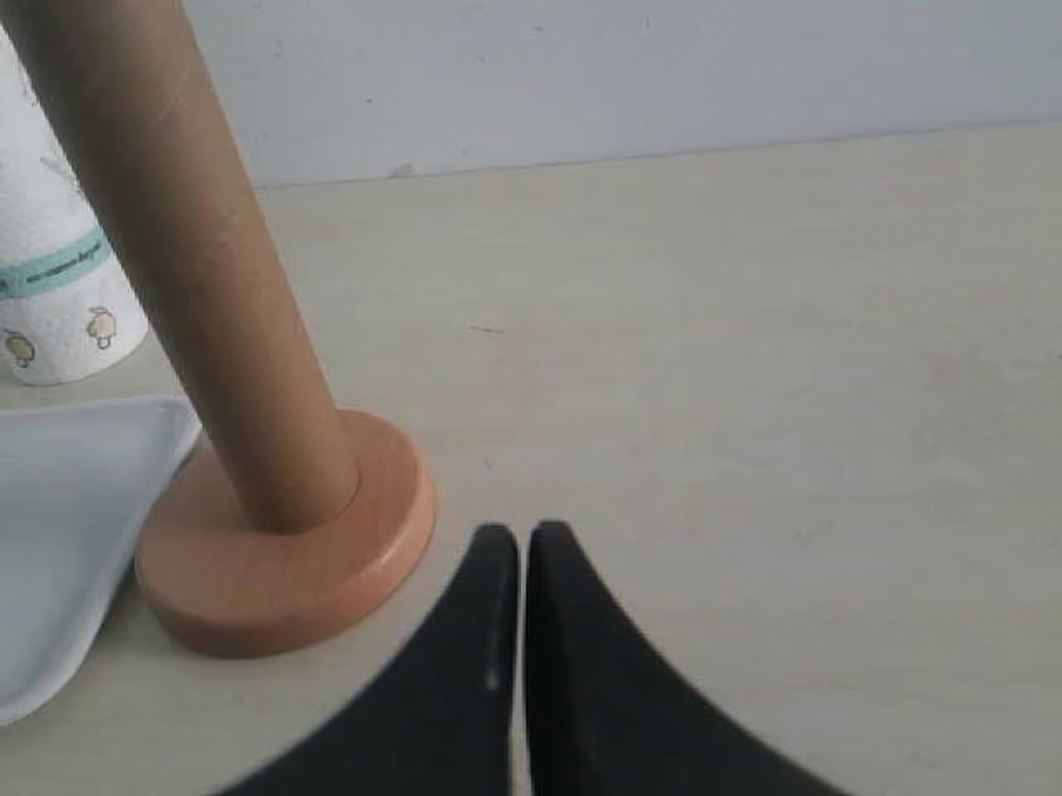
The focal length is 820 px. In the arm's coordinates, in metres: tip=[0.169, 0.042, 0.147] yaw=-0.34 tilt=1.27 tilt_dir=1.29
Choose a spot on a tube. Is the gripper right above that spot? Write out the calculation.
Tube: at (185, 247)
Going straight down, the gripper lands: below the image
Gap right in the image ≈ -0.111 m
Gap up in the image ≈ 0.151 m
Image right, in the arm's axes = (cos(yaw), sin(yaw)) = (cos(-0.34), sin(-0.34)) = (0.943, -0.333)
Image up, in the arm's axes = (-sin(yaw), cos(yaw)) = (0.333, 0.943)
Move = gap right × image right + gap up × image up = -0.111 × (0.943, -0.333) + 0.151 × (0.333, 0.943) = (-0.054, 0.179) m
Target = tip + move = (0.169, 0.042) + (-0.054, 0.179) = (0.115, 0.221) m
Length of the move = √((-0.054)² + 0.179²) = 0.187 m
Lined up (within 0.02 m)? 0.187 ≥ 0.02, so no
